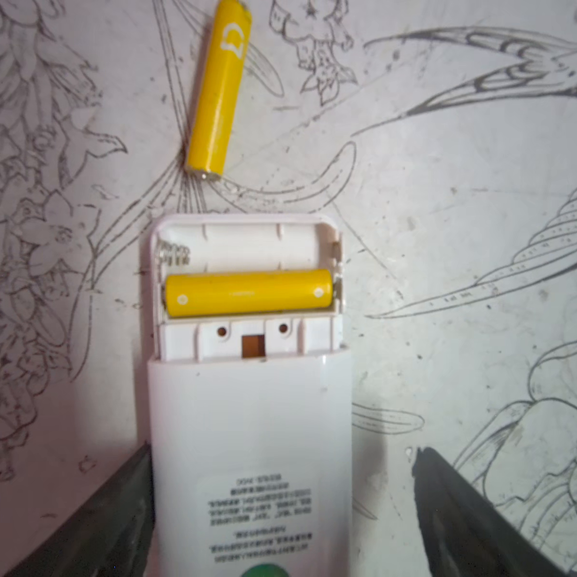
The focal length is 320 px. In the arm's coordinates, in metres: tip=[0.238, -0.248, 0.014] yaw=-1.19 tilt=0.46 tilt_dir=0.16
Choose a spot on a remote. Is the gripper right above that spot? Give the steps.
Remote: pixel (248, 424)
Spot straight below the gripper: (283, 469)
Offset right in the image ≈ -0.010 m
Offset up in the image ≈ 0.017 m
Image right, in the arm's axes = (cos(yaw), sin(yaw)) = (cos(-1.19), sin(-1.19)) = (0.372, -0.928)
Image up, in the arm's axes = (-sin(yaw), cos(yaw)) = (0.928, 0.372)
Move = offset right × image right + offset up × image up = -0.010 × (0.372, -0.928) + 0.017 × (0.928, 0.372) = (0.012, 0.016) m
Goal = tip + move = (0.238, -0.248) + (0.012, 0.016) = (0.250, -0.232) m
Distance to move = √(0.012² + 0.016²) = 0.02000 m
Lined up (within 0.02 m)? 0.02000 ≥ 0.02, so no
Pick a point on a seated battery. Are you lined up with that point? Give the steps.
Seated battery: pixel (248, 299)
Spot straight below the gripper: (283, 469)
Offset right in the image ≈ -0.010 m
Offset up in the image ≈ 0.047 m
Image right, in the arm's axes = (cos(yaw), sin(yaw)) = (cos(-1.19), sin(-1.19)) = (0.372, -0.928)
Image up, in the arm's axes = (-sin(yaw), cos(yaw)) = (0.928, 0.372)
Move = offset right × image right + offset up × image up = -0.010 × (0.372, -0.928) + 0.047 × (0.928, 0.372) = (0.040, 0.027) m
Goal = tip + move = (0.238, -0.248) + (0.040, 0.027) = (0.278, -0.221) m
Distance to move = √(0.040² + 0.027²) = 0.048 m
Lined up (within 0.02 m)? 0.048 ≥ 0.02, so no
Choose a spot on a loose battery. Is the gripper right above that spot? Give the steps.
Loose battery: pixel (220, 88)
Spot straight below the gripper: (283, 469)
Offset right in the image ≈ -0.017 m
Offset up in the image ≈ 0.100 m
Image right, in the arm's axes = (cos(yaw), sin(yaw)) = (cos(-1.19), sin(-1.19)) = (0.372, -0.928)
Image up, in the arm's axes = (-sin(yaw), cos(yaw)) = (0.928, 0.372)
Move = offset right × image right + offset up × image up = -0.017 × (0.372, -0.928) + 0.100 × (0.928, 0.372) = (0.086, 0.053) m
Goal = tip + move = (0.238, -0.248) + (0.086, 0.053) = (0.324, -0.195) m
Distance to move = √(0.086² + 0.053²) = 0.101 m
Lined up (within 0.02 m)? 0.101 ≥ 0.02, so no
